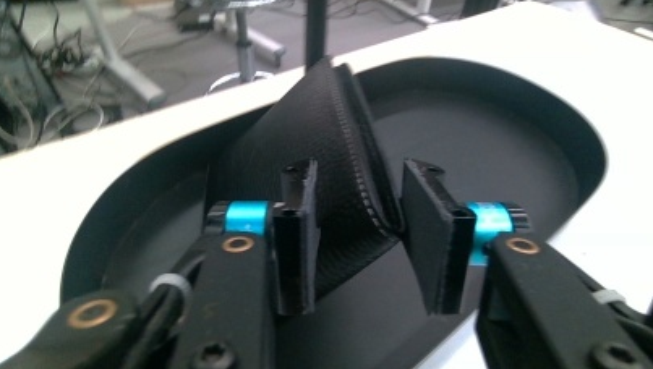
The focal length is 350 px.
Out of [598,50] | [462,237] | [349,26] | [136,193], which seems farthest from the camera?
[349,26]

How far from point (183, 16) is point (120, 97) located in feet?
2.44

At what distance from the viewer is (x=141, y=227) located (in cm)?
17.7

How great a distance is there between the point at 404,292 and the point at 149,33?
6.587 ft

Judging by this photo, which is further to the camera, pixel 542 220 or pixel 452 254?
pixel 542 220

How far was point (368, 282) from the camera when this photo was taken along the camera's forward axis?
0.17m

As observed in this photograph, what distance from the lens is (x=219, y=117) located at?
269 millimetres

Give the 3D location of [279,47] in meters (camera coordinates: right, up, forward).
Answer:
(-0.208, 0.610, 1.571)

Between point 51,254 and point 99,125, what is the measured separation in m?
1.25

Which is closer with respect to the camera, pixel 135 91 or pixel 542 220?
pixel 542 220

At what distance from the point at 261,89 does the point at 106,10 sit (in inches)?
85.19

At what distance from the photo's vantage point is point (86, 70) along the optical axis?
1.45 metres

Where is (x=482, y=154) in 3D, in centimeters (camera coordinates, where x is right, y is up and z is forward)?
(10.6, 2.0, 23.9)

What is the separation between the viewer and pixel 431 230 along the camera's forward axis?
0.09 metres

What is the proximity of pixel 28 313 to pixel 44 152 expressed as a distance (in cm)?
11.9

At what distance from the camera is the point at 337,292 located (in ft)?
0.53

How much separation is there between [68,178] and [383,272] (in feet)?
0.62

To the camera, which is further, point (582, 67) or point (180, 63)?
point (180, 63)

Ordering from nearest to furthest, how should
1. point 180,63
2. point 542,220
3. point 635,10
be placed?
point 542,220, point 180,63, point 635,10

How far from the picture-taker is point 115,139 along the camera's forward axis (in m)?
0.24

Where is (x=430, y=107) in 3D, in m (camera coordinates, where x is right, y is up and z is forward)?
(0.080, 0.060, 0.272)

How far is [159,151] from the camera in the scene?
17.8 cm

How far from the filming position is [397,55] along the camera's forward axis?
1.175 feet
